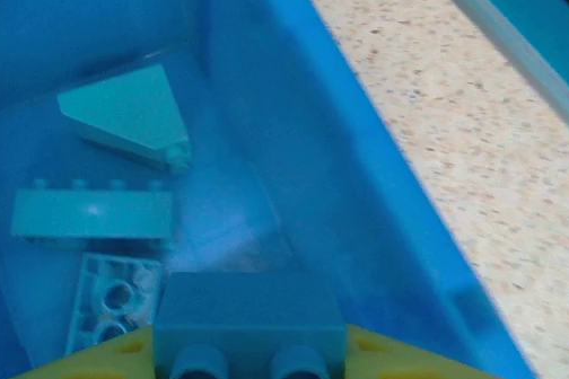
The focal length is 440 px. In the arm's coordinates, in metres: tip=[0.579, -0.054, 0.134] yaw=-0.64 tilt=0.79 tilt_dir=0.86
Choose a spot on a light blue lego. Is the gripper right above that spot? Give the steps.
Light blue lego: at (247, 320)
Spot straight below the gripper: (249, 347)
Offset right in the image: about -0.001 m
Offset up in the image: about 0.005 m
Image right, in the arm's axes = (cos(yaw), sin(yaw)) = (cos(-0.64), sin(-0.64)) = (0.802, -0.597)
Image up, in the arm's axes = (-sin(yaw), cos(yaw)) = (0.597, 0.802)
Move = offset right * image right + offset up * image up = -0.001 * (0.802, -0.597) + 0.005 * (0.597, 0.802) = (0.002, 0.005) m
Goal = tip + move = (0.579, -0.054) + (0.002, 0.005) = (0.581, -0.049) m
Distance to move = sqrt(0.002^2 + 0.005^2) = 0.005 m
Lined up (within 0.02 m)? 0.005 < 0.02, so yes
